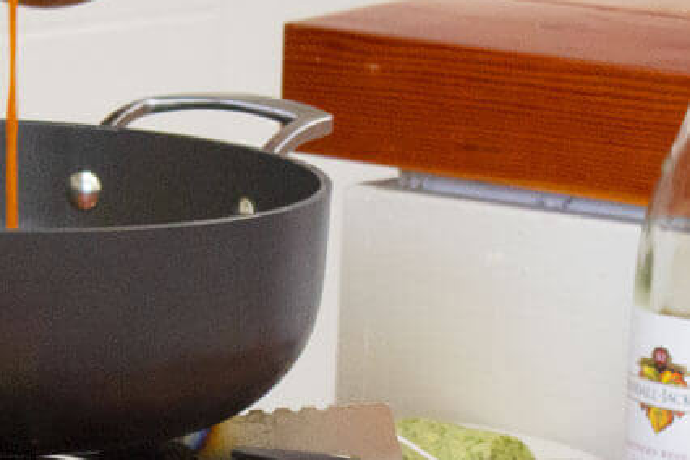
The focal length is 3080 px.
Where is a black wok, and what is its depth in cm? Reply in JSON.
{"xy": [55, 281], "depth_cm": 144.5}
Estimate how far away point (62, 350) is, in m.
1.456
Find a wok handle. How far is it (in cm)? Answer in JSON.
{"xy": [258, 106], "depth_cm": 179.7}
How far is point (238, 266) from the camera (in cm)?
149.2
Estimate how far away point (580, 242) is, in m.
1.985
